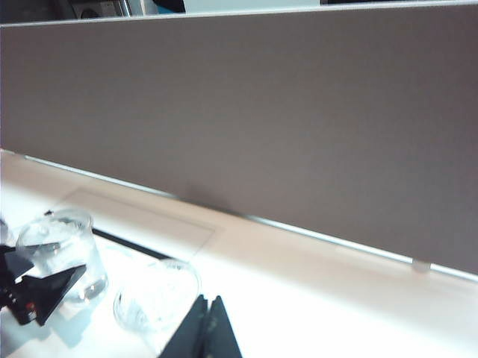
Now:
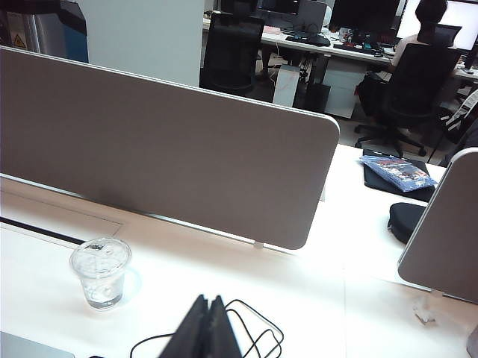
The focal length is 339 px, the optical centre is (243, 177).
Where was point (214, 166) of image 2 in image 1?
[334, 141]
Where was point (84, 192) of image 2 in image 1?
[173, 191]
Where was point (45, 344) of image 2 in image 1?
out of view
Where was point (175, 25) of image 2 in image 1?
out of view
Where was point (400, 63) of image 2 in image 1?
out of view
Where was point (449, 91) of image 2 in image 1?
out of view
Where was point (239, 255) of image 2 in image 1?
[388, 284]
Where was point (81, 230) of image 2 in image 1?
[165, 240]
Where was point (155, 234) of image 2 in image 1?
[257, 247]
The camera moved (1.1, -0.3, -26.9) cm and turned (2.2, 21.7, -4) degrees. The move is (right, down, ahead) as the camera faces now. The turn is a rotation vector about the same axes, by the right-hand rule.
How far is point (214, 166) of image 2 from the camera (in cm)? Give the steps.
In image 1: (334, 141)
Lens distortion: small
Corrected for the turn = (334, 141) rotated by (-2.2, -21.7, 4) degrees = (205, 157)
Disparity in x = 205 − 214 = -9 px, too small to triangulate
Depth by eye ≈ 71.1 cm
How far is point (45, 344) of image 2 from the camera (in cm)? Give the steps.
In image 1: out of view, so can't triangulate
Depth by eye ≈ 52.1 cm
